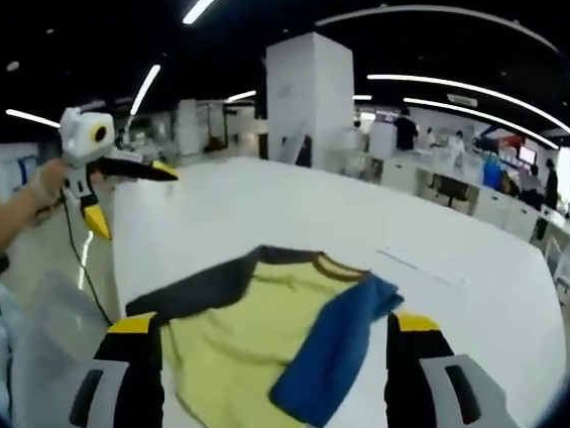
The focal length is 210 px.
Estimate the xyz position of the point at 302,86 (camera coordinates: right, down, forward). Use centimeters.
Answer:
(26.8, -184.4, 269.5)

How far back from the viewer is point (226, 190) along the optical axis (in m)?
0.98

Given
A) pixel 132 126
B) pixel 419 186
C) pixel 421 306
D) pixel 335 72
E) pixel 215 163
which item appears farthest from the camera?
pixel 132 126

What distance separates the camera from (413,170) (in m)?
1.99

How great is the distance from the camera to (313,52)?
2.36 metres

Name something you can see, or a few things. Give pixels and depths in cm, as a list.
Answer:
- white pillar (309, 101): 270.9 cm
- white table (277, 202): 82.6 cm
- thin white strip (419, 266): 43.7 cm
- yellow shirt (222, 358): 24.1 cm

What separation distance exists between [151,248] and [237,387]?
0.45 meters

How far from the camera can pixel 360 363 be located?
232 mm

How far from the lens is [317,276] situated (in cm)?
42.2

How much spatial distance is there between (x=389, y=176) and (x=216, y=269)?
7.481 feet

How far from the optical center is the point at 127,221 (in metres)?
0.66

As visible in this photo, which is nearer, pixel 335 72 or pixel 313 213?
pixel 313 213

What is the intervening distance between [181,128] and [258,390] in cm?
703.5

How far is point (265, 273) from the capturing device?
0.42 m

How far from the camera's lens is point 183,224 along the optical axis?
647 millimetres

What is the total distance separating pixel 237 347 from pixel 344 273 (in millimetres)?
268

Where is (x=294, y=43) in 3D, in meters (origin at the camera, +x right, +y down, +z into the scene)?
(0.178, -2.572, 2.480)

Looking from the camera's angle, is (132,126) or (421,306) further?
(132,126)
